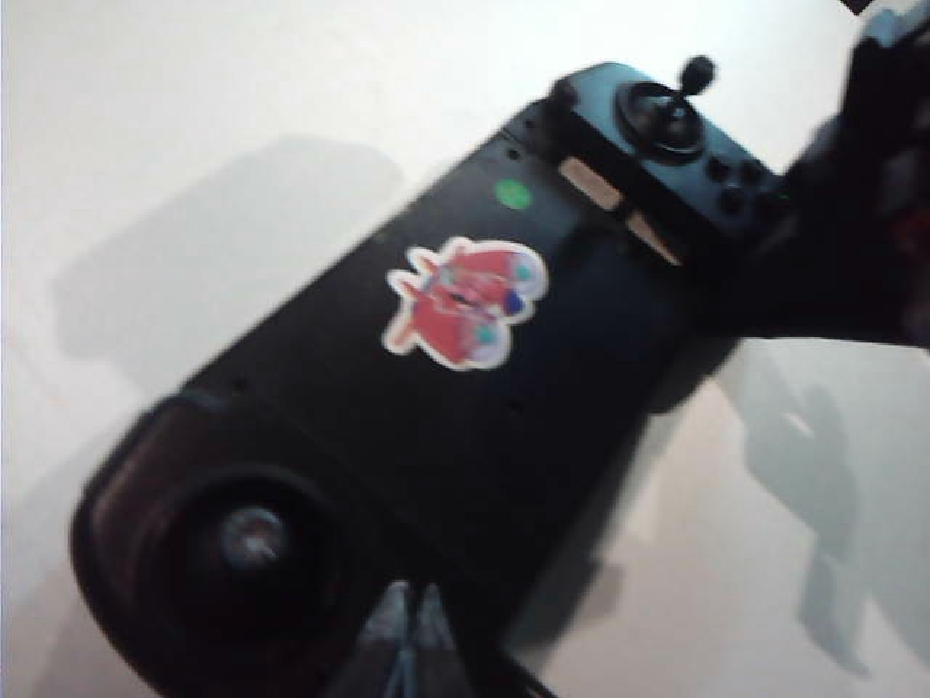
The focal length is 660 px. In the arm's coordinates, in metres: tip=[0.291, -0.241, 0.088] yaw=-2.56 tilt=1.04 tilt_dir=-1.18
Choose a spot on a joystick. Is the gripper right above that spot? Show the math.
Joystick: pixel (249, 538)
Where the gripper would land: (343, 649)
Gap right in the picture ≈ -0.024 m
Gap up in the picture ≈ 0.012 m
Picture right, in the arm's axes = (cos(yaw), sin(yaw)) = (cos(-2.56), sin(-2.56)) = (-0.836, -0.549)
Picture up, in the arm's axes = (-sin(yaw), cos(yaw)) = (0.549, -0.836)
Move = gap right × picture right + gap up × picture up = -0.024 × (-0.836, -0.549) + 0.012 × (0.549, -0.836) = (0.027, 0.003) m
Target = tip + move = (0.291, -0.241) + (0.027, 0.003) = (0.318, -0.238) m
Distance to move = √(0.027² + 0.003²) = 0.027 m
Lined up (within 0.02 m)? 0.027 ≥ 0.02, so no
